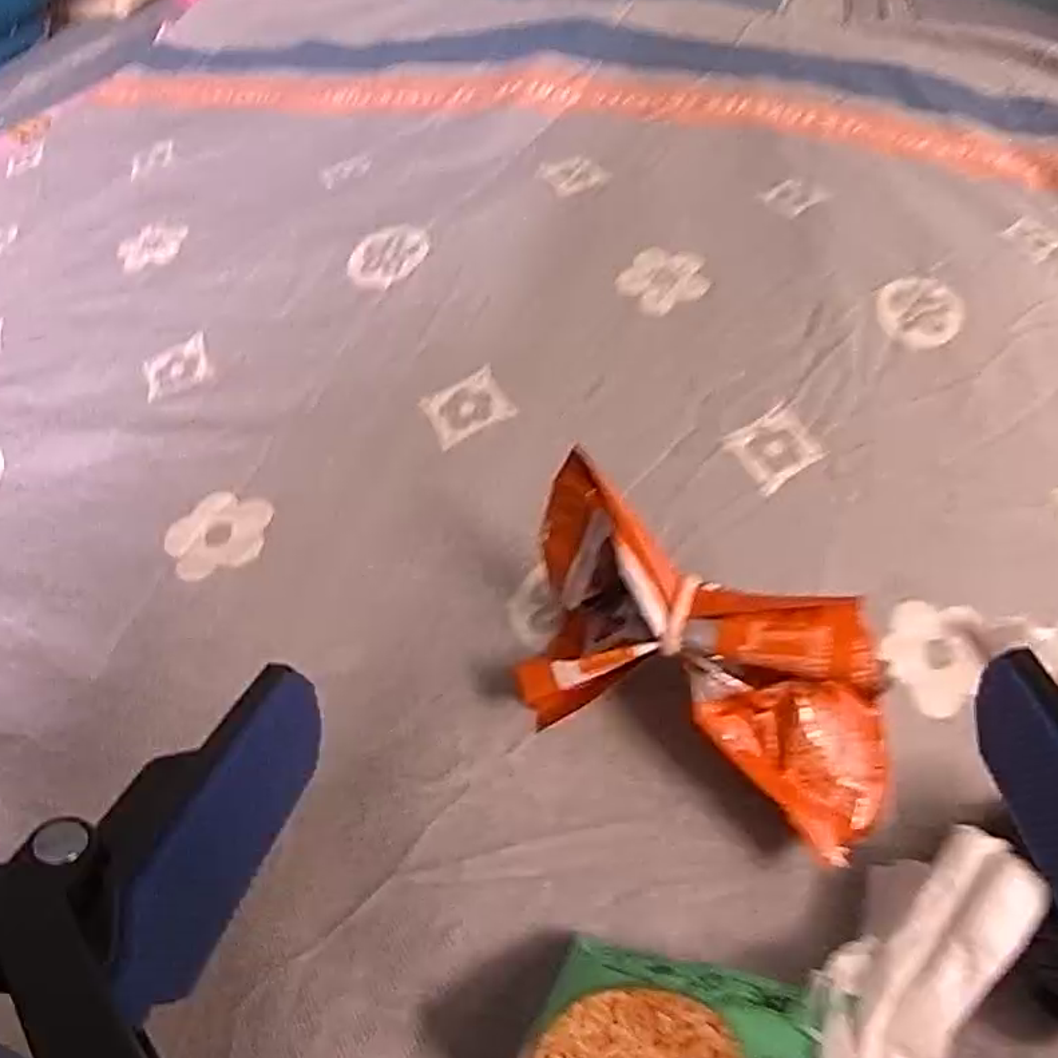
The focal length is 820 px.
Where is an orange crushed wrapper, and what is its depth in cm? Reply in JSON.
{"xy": [783, 672], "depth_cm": 23.1}
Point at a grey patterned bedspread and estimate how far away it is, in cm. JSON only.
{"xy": [895, 285], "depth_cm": 40.9}
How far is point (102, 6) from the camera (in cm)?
104.5
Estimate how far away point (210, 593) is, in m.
0.280
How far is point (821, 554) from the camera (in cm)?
30.9
